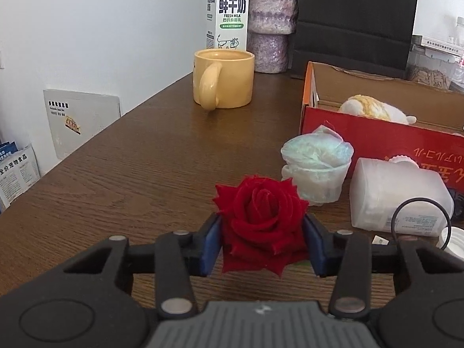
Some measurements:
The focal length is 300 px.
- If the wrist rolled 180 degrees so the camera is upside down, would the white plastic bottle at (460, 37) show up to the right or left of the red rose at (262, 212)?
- left
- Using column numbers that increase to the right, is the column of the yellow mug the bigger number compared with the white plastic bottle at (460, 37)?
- no
